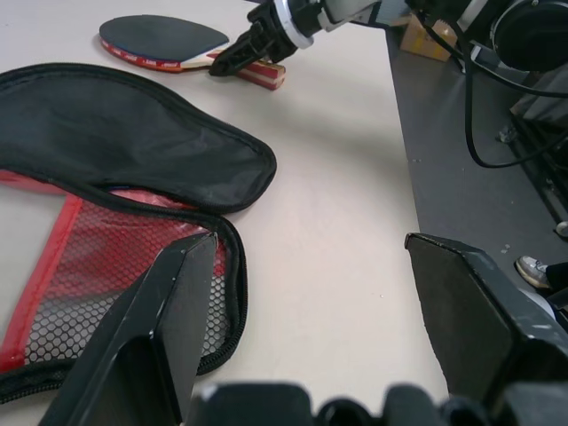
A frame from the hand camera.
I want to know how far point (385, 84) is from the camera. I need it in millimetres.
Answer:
~484 millimetres
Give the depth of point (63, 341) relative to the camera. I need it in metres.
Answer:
~0.171 metres
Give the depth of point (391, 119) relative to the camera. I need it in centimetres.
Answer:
~41.8 centimetres
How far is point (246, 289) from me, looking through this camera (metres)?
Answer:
~0.216 metres
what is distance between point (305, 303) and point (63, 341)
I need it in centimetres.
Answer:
~13.7 centimetres
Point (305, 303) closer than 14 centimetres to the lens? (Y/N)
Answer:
N
